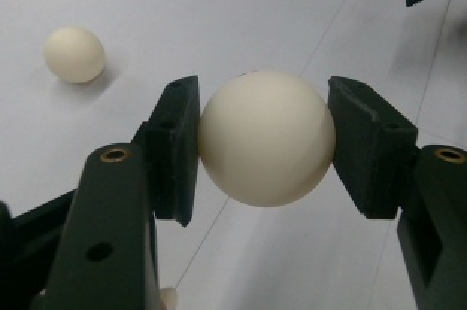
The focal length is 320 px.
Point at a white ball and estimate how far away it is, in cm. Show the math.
Location: (266, 122)
Endpoints: (219, 90), (314, 185)
Span in the image = sqrt((314 - 219)^2 + (185 - 90)^2) = 134 px
Physical span ≈ 4.4 cm
Depth = focal length * physical span / span in the image = 320 * 4.4 / 134 = 10.5 cm
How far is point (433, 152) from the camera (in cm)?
7.8
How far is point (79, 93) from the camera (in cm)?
23.7
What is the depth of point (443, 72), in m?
0.269
